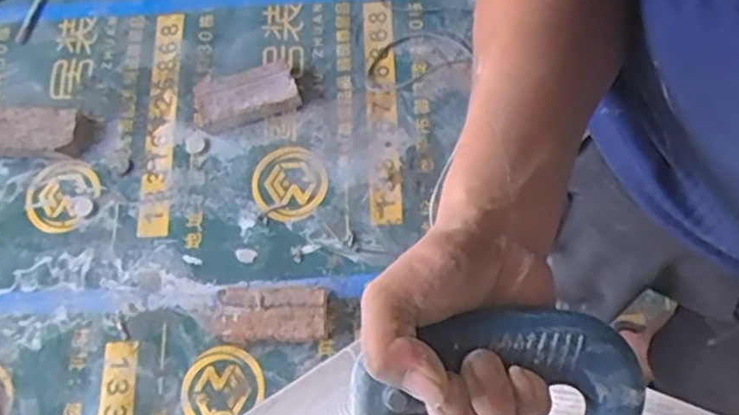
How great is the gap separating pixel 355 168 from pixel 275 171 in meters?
0.173

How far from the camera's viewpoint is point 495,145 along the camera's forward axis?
1.208 feet

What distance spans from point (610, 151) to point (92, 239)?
46.20 inches

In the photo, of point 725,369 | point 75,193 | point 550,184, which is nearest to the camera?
point 550,184

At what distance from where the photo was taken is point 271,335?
1.288m

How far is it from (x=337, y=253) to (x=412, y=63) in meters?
0.475

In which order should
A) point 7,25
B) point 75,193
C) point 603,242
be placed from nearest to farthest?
point 603,242, point 75,193, point 7,25

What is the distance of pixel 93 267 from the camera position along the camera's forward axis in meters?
1.363

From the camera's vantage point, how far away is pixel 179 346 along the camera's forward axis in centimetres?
131.9

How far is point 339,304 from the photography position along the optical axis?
1.340 meters

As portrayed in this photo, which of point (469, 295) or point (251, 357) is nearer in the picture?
point (469, 295)

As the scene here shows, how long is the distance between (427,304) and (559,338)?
63 millimetres

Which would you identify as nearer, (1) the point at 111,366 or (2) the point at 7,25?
(1) the point at 111,366

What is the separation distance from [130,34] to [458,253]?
4.801 feet

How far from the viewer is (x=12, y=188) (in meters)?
1.432

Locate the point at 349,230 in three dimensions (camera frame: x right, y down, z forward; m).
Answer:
(-0.041, 0.047, 1.391)

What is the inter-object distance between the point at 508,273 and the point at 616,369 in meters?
0.065

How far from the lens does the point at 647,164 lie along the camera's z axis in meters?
0.480

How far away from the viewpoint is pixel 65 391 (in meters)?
1.297

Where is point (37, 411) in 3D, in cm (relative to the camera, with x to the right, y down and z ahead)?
(-62.6, 38.4, 127.9)

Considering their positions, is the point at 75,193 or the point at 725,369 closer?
the point at 725,369

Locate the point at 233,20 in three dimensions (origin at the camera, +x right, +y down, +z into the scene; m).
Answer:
(-0.324, -0.446, 1.601)

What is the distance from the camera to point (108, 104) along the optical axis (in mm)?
1512
